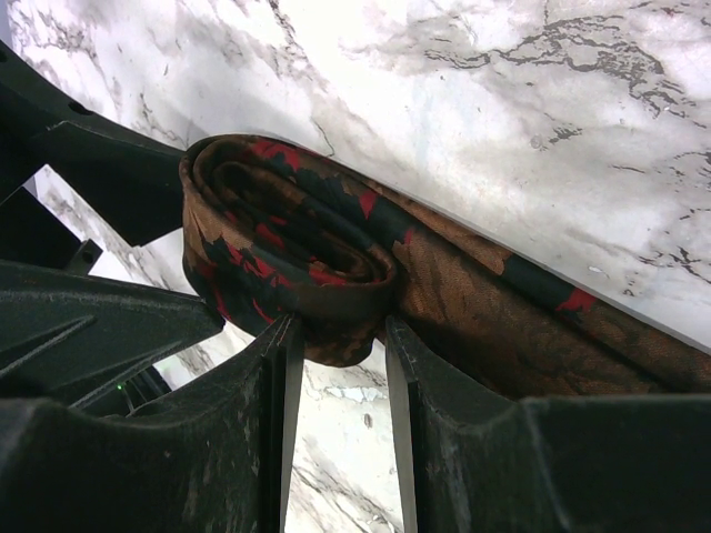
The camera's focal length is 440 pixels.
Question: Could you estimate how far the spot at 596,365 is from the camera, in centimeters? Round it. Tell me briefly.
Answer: Around 11 cm.

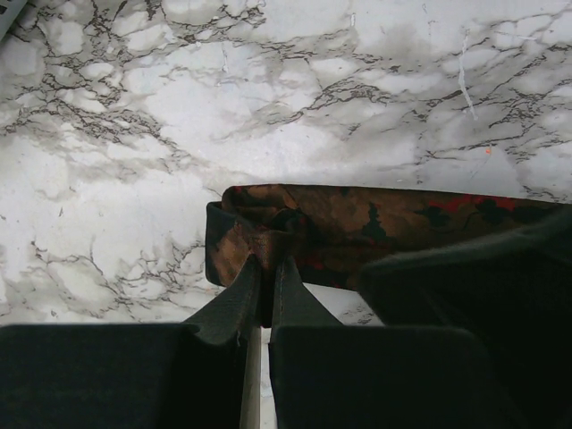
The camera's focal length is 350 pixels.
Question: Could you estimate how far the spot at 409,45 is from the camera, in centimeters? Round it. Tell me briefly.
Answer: Around 18 cm.

